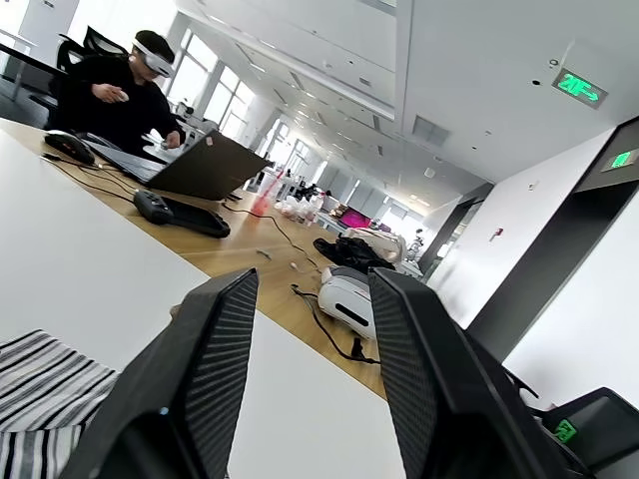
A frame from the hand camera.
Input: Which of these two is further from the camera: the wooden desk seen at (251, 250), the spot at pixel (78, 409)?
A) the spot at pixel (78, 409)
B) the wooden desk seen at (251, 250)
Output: B)
